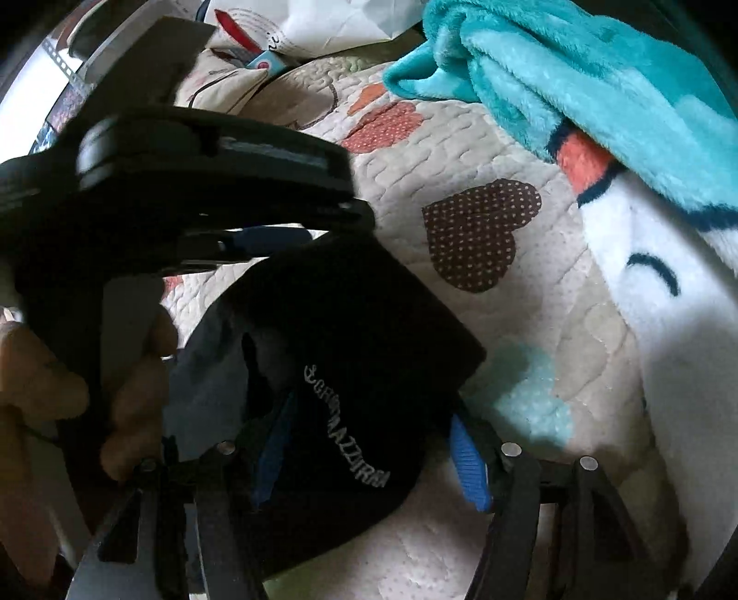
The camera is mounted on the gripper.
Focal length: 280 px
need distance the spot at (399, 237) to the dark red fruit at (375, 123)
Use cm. can't see any dark red fruit
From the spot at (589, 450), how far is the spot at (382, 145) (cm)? 25.1
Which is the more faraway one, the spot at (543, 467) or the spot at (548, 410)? spot at (548, 410)
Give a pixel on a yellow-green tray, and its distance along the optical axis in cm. not in view
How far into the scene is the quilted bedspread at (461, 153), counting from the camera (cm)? 16.8
